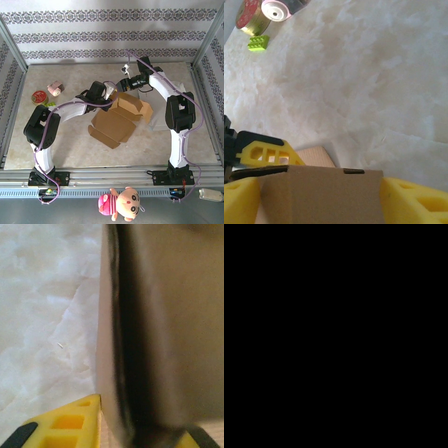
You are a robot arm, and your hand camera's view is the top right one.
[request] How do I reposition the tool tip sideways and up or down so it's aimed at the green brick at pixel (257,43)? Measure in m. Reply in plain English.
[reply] 0.137 m to the left and 0.038 m up should do it.
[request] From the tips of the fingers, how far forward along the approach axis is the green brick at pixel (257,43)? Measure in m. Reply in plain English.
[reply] Still 0.386 m.
